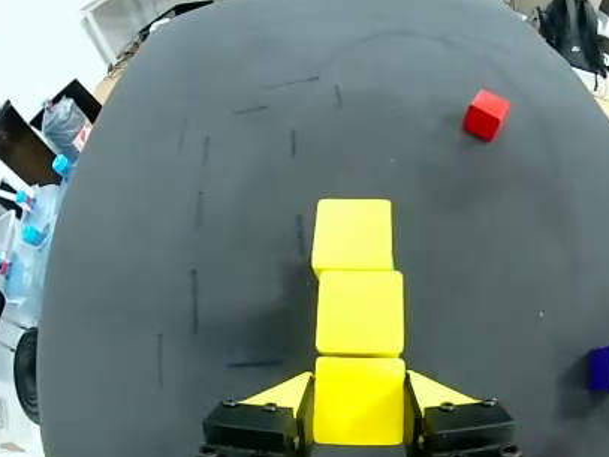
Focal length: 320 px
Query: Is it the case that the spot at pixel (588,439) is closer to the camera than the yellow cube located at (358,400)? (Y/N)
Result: N.
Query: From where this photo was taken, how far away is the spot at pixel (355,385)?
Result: 90 millimeters.
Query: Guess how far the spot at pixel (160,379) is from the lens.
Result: 195 millimeters.
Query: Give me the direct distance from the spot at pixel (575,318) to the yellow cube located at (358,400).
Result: 190 millimeters.
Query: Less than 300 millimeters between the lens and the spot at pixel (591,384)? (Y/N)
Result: Y.
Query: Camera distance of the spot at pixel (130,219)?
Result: 268 millimeters.
